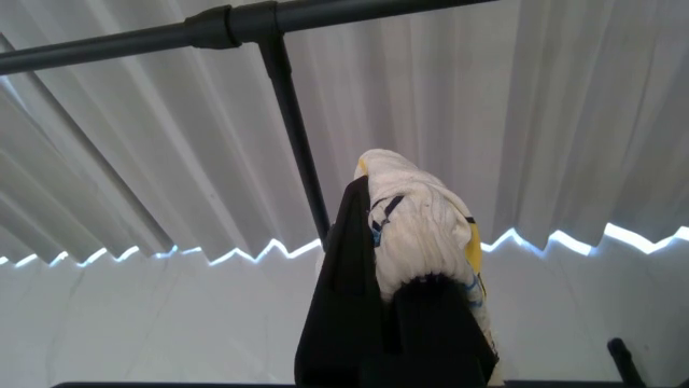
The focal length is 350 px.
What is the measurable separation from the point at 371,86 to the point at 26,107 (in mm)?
1060

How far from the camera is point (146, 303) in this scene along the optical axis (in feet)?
4.76

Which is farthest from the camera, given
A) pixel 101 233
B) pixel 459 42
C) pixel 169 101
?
pixel 101 233

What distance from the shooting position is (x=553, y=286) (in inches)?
47.75

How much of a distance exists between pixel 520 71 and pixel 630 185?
1.927ft

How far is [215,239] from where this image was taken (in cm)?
146.9

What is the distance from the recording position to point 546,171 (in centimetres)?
108.3

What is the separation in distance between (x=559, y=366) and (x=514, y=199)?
0.53 metres

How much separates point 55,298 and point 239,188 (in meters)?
1.03

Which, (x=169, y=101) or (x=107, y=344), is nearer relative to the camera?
(x=169, y=101)

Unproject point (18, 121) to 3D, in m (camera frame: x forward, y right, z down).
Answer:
(1.135, -1.036, -0.253)

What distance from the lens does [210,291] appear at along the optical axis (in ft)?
4.72

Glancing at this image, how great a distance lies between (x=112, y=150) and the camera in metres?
1.18

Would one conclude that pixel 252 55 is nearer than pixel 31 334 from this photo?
Yes

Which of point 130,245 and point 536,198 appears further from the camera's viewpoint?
point 130,245

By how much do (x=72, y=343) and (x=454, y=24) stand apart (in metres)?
1.73

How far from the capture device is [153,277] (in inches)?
60.17

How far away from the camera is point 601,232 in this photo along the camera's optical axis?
1211mm

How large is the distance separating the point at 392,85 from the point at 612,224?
980 mm

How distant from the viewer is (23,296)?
156.5 cm

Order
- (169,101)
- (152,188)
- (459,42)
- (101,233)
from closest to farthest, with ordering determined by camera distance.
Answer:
(459,42)
(169,101)
(152,188)
(101,233)

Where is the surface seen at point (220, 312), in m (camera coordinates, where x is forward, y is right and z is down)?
(1.373, -0.463, 0.442)

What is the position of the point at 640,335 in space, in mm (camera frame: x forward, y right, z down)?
(1064, 921, 418)
